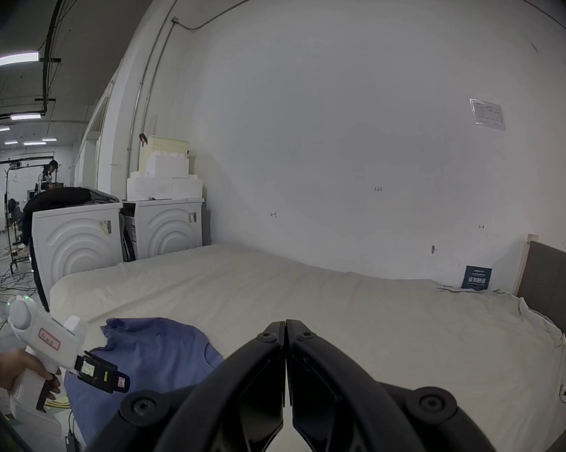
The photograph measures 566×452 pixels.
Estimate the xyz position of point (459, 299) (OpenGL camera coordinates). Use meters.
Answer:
(0.785, -0.317, -0.633)

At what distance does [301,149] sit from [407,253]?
857 mm

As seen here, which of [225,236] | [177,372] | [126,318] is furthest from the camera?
[225,236]

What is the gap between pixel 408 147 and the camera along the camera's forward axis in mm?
886

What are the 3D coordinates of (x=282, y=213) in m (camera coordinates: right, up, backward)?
(-0.005, 0.082, -1.301)

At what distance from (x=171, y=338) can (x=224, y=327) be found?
154 mm

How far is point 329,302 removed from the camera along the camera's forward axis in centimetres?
69.7

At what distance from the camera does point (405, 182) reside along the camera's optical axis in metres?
0.92

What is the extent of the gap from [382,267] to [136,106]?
2.58 metres

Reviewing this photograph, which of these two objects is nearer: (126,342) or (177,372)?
(177,372)

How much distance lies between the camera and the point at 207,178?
5.375 ft

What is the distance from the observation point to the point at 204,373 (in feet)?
1.12

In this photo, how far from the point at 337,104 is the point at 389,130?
341 mm

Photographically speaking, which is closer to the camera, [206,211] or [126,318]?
[126,318]

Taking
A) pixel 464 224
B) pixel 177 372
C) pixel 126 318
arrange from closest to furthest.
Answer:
pixel 177 372
pixel 126 318
pixel 464 224

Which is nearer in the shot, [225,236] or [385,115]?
[385,115]

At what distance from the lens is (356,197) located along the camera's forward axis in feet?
3.47

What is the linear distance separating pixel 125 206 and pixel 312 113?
1.32m

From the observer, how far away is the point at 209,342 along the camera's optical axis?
17.46 inches

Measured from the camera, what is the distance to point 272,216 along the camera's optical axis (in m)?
1.34

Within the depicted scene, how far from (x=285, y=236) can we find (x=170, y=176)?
916mm

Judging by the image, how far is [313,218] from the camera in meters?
1.20

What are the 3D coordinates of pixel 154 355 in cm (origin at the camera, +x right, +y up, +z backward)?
(-31.4, -30.8, -36.1)
